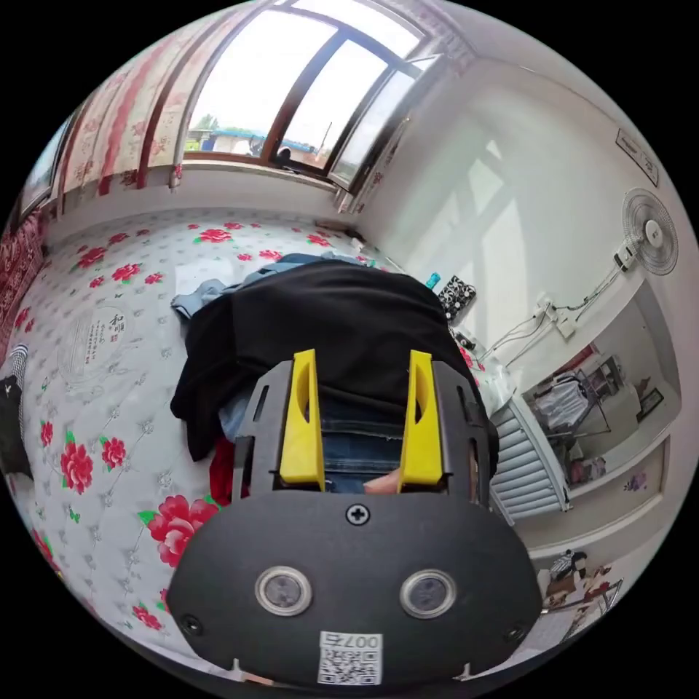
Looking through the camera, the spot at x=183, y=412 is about 36.6 centimeters away.
